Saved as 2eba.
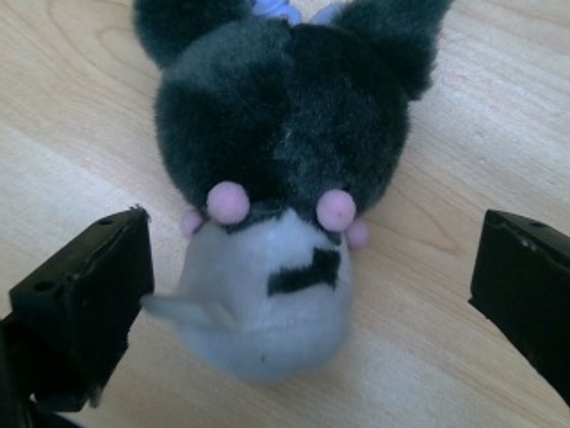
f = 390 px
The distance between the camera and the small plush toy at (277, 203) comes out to 0.097m.
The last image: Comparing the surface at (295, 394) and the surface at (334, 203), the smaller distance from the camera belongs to the surface at (334, 203).
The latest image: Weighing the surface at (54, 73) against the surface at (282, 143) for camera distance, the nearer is the surface at (282, 143).
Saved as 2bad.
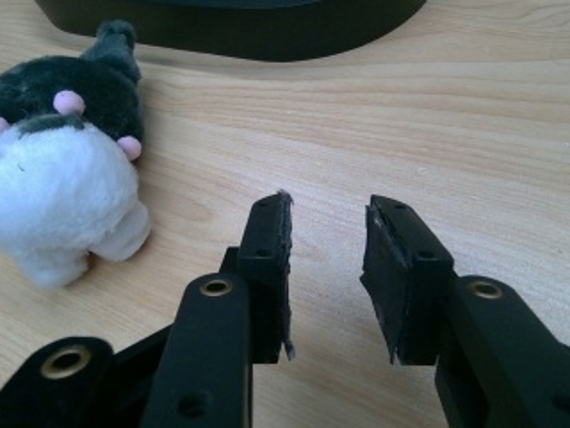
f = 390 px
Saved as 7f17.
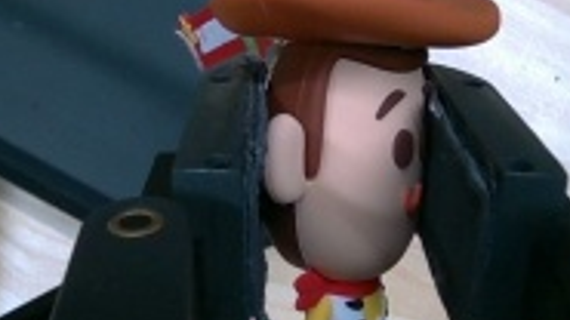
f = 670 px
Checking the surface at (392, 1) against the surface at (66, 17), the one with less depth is the surface at (392, 1).
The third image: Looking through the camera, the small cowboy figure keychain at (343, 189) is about 0.093m away.
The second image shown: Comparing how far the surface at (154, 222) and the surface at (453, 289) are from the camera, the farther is the surface at (154, 222).
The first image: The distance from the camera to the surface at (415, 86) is 0.116m.
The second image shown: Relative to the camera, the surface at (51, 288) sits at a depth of 0.158m.
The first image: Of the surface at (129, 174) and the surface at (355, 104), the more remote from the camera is the surface at (129, 174).
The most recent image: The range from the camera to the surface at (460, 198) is 0.085m.
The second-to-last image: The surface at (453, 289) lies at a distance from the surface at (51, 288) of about 0.154m.
